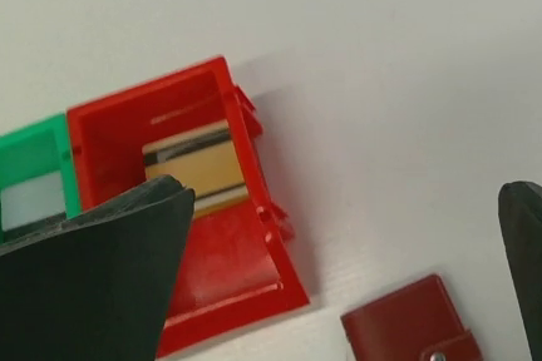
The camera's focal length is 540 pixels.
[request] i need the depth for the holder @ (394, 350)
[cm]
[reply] 37.6
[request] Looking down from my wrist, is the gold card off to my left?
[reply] yes
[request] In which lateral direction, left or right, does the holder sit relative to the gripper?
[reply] right
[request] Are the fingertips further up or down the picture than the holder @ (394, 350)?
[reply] up
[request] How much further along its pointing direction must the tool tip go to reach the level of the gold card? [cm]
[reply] 15.9
